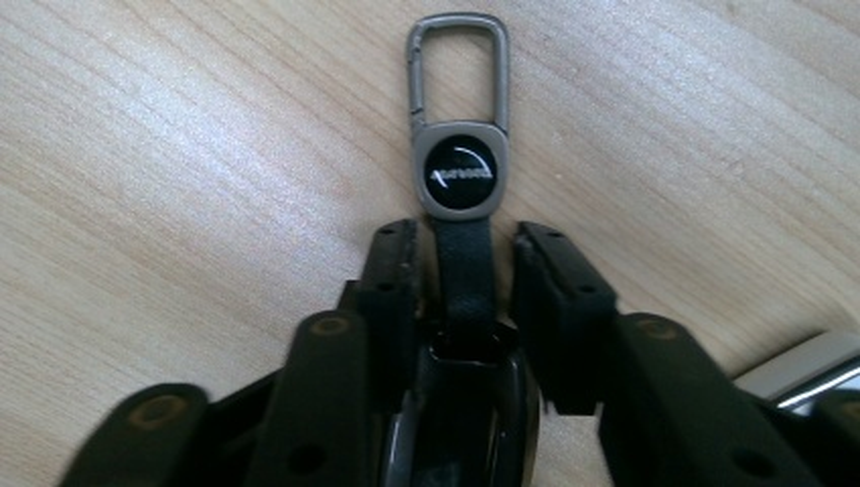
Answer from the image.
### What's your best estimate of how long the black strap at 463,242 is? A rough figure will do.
Around 3 centimeters.

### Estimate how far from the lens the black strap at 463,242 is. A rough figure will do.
Around 9 centimeters.

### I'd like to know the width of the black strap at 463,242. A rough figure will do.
Around 1 centimeter.

